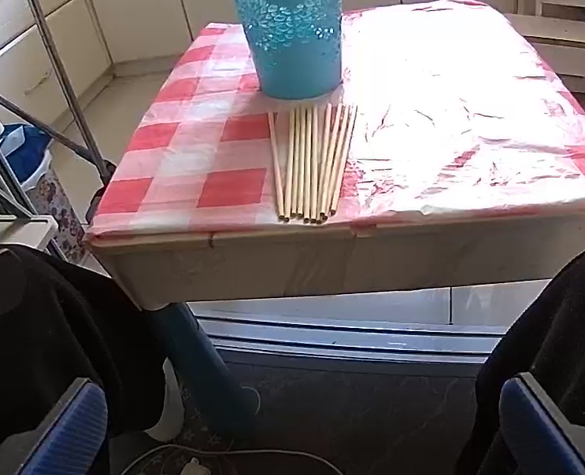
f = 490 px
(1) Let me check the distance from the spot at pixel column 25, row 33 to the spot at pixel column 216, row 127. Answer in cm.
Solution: 118
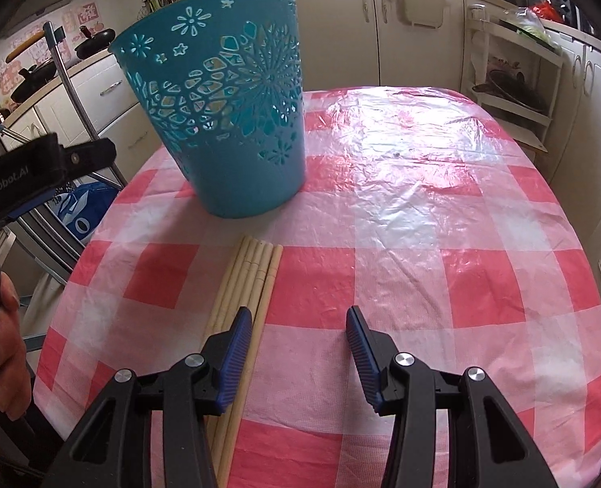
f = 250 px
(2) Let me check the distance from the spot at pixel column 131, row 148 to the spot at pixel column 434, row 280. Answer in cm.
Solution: 135
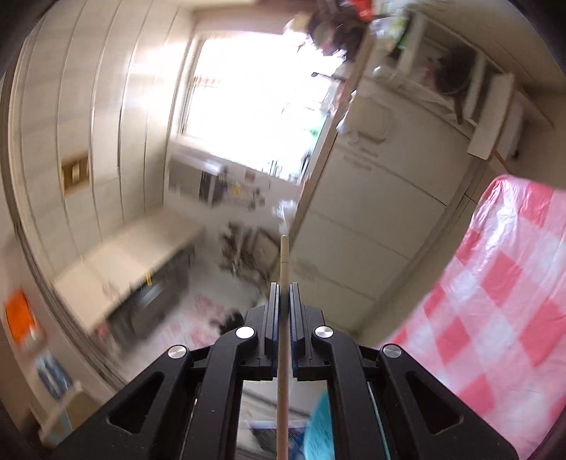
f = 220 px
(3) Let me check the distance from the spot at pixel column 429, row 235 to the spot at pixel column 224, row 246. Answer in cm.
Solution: 173
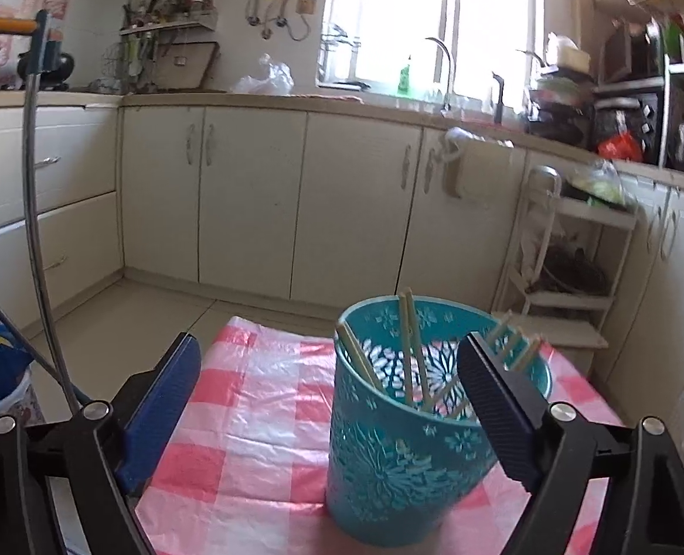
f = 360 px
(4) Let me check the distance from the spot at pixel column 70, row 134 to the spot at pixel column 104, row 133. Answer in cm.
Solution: 18
